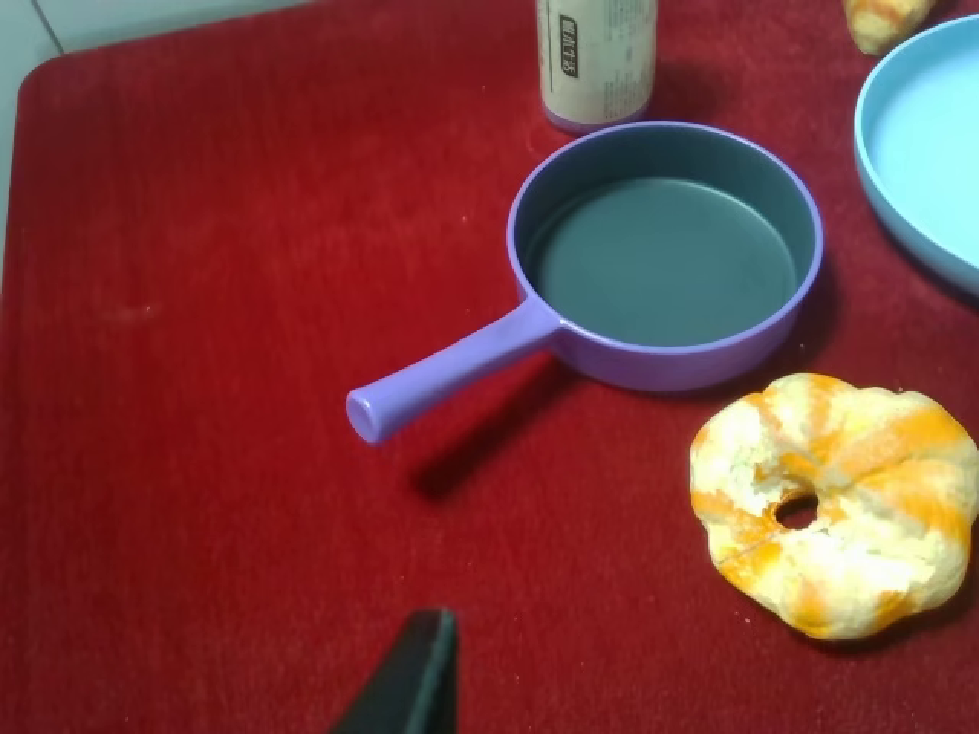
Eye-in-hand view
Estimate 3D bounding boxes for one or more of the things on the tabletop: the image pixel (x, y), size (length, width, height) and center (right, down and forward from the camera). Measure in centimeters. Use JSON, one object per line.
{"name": "purple frying pan", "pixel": [664, 257], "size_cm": [22.7, 13.8, 5.8], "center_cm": [5.7, -2.7, 41.0]}

